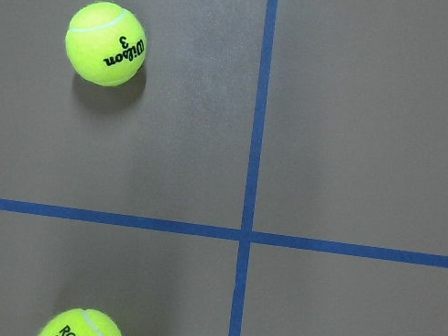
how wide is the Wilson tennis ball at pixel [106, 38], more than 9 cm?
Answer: no
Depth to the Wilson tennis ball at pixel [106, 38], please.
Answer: about 34.2 cm
